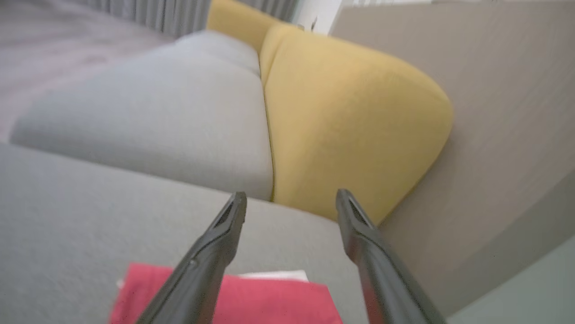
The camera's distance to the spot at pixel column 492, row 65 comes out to 0.46m.
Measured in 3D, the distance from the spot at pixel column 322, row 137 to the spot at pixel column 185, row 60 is 0.81m.
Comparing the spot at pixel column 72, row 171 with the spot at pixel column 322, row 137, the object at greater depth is the spot at pixel column 322, row 137.
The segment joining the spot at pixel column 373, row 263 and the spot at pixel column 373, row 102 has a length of 0.40m.
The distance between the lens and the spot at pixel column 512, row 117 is 0.40m.
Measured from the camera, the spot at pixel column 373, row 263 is 0.07m away.
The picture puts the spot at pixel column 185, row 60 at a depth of 0.93m.
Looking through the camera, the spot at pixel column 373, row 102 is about 0.41m away.
